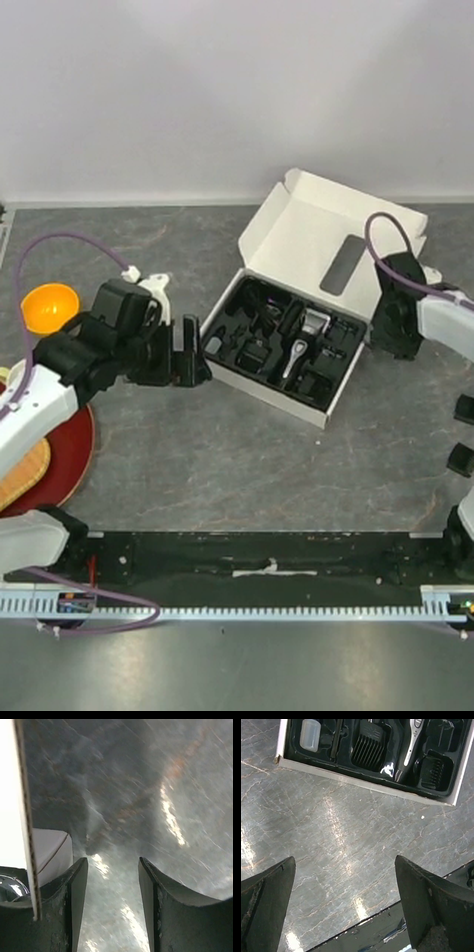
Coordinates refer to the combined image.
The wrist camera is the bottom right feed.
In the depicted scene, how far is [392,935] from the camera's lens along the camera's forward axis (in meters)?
0.394

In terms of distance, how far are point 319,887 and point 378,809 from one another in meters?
0.161

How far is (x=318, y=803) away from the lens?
279mm

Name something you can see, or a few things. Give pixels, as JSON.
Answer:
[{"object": "hair clipper", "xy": [409, 746]}, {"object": "white box", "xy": [371, 784]}, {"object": "clear bottle", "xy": [309, 734]}, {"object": "guard comb", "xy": [369, 748]}]

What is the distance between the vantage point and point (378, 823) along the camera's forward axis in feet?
1.081

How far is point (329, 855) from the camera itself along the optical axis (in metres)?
0.304

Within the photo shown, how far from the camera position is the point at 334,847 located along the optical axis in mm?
305

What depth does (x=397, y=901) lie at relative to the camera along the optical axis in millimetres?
385

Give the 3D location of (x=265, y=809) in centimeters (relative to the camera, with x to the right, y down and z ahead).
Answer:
(-12.5, -3.5, 25.0)

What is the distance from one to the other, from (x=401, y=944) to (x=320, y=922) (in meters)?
0.200

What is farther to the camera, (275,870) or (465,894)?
(275,870)

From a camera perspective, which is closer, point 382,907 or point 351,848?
point 351,848

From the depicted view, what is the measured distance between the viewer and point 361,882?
13.36 inches

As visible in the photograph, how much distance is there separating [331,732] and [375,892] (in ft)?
0.896

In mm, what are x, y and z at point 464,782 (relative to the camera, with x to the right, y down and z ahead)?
(217, -108, 397)

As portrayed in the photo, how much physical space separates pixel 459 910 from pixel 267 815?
0.819ft

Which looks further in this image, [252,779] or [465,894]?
[252,779]

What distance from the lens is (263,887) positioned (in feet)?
0.292
